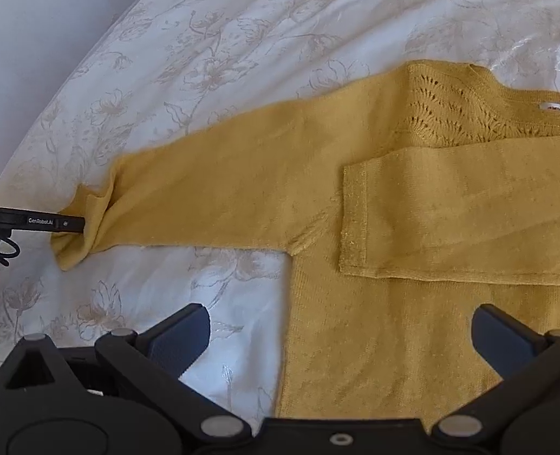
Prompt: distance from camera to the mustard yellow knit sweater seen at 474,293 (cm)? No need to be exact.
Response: 22 centimetres

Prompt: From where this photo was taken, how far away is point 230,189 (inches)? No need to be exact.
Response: 13 inches

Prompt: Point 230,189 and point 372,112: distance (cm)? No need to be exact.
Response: 13 centimetres

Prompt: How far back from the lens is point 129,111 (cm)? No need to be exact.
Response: 46 centimetres

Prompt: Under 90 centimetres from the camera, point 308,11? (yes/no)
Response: yes

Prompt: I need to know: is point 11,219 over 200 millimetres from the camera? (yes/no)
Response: yes

